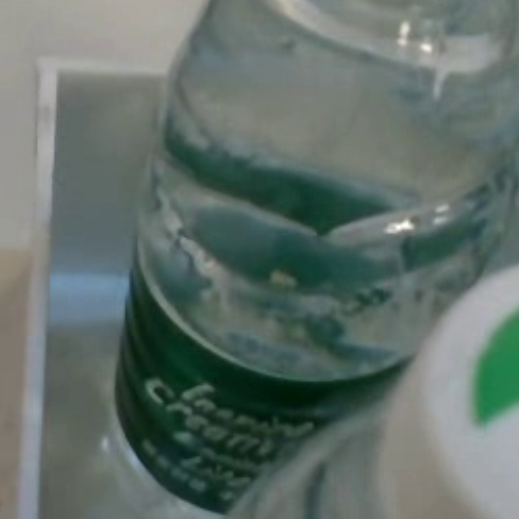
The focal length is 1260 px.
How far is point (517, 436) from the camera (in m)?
0.108
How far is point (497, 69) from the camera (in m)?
0.174
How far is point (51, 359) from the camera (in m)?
0.319
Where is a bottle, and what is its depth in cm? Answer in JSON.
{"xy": [332, 182], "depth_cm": 18.1}
